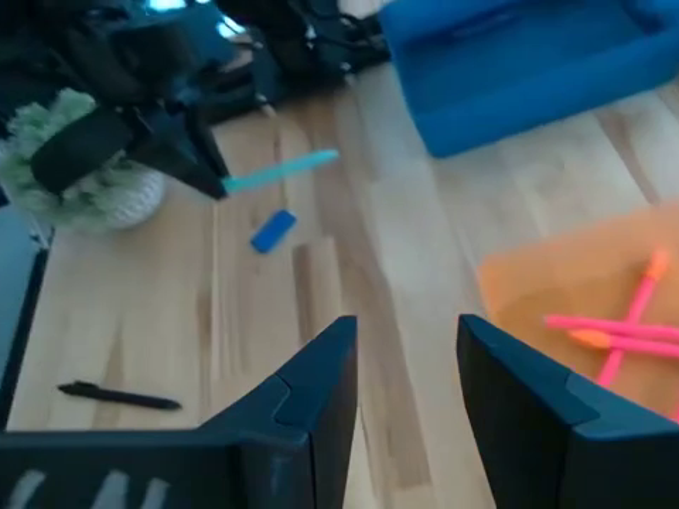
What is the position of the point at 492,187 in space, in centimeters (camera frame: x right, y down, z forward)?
(14.3, -6.2, 41.7)

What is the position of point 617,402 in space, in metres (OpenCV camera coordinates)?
(0.040, 0.021, 0.063)

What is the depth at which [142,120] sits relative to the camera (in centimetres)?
32.2

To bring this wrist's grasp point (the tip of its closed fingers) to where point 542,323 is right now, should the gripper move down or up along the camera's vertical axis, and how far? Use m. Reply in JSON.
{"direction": "down", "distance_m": 0.034}

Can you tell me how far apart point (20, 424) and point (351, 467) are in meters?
0.347

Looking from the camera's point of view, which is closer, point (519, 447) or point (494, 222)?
point (519, 447)

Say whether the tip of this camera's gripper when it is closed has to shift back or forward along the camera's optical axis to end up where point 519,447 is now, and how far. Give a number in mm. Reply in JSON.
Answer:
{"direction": "back", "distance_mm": 36}

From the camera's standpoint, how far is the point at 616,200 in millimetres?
370

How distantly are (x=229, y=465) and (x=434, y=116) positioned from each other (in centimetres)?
39.7

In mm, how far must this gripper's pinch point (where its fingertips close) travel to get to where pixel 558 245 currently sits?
242

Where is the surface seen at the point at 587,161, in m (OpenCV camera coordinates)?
(0.223, -0.083, 0.396)

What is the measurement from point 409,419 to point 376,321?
0.085 metres

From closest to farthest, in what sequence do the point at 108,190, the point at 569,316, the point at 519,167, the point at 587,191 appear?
the point at 569,316 → the point at 587,191 → the point at 519,167 → the point at 108,190

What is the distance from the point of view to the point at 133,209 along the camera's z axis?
0.520 m

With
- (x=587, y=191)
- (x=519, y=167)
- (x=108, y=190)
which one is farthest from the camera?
(x=108, y=190)

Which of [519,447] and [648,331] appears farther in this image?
[648,331]

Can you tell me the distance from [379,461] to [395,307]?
0.123 meters

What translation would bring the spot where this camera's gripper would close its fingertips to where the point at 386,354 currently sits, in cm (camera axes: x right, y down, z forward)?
(2.1, 6.3, 26.6)

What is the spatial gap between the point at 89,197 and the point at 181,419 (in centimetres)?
24.0

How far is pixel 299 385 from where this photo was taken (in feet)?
0.231

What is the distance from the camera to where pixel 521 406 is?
7.1 centimetres

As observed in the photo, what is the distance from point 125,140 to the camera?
0.299 metres

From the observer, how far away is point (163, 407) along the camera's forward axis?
0.417 m

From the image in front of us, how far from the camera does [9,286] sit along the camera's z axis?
1959 mm

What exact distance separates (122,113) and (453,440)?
326 millimetres

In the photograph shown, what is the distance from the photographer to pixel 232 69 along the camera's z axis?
0.617 m

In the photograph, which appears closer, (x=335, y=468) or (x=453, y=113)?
(x=335, y=468)
